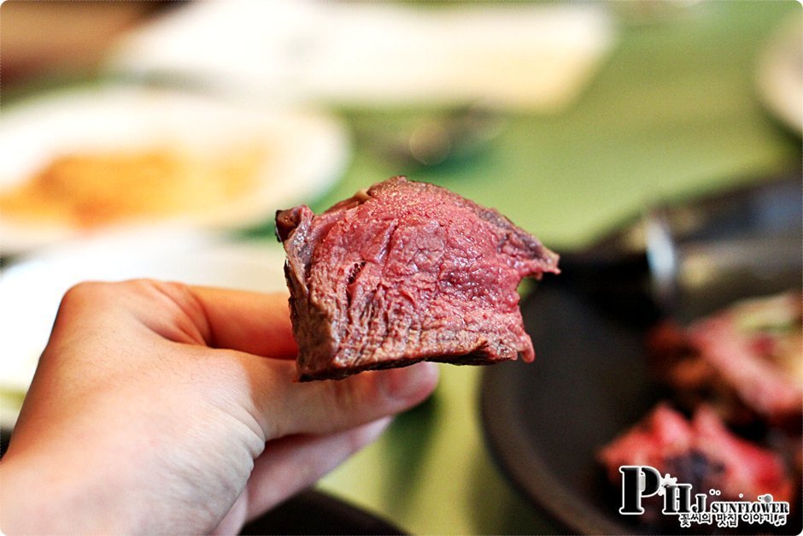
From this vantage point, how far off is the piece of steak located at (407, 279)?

0.28 m

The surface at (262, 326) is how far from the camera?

0.31 m

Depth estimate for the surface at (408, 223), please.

0.28 m

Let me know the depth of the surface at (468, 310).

0.28 m

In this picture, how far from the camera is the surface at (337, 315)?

0.27 m

